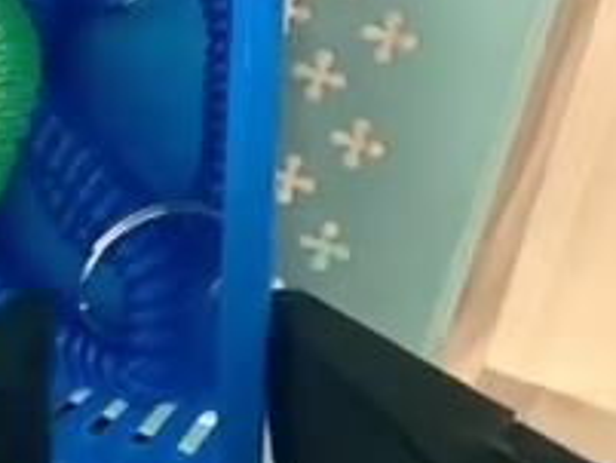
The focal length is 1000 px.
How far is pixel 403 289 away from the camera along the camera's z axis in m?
0.307

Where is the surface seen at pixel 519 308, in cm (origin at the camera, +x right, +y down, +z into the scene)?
(5.6, 2.1, 30.1)

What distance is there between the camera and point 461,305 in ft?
0.999

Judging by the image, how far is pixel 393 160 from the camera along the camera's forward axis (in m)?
0.303

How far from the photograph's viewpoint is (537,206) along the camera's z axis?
297 mm

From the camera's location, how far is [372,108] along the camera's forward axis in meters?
0.303

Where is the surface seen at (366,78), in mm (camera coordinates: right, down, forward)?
(16, -45, 302)

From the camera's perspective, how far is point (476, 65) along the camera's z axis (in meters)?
0.295

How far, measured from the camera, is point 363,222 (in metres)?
0.308

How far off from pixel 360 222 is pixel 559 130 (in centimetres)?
6.0

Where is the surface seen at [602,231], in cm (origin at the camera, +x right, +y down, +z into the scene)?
(7.6, -0.1, 29.4)

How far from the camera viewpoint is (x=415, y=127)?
0.987 ft

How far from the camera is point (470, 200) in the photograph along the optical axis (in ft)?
0.985
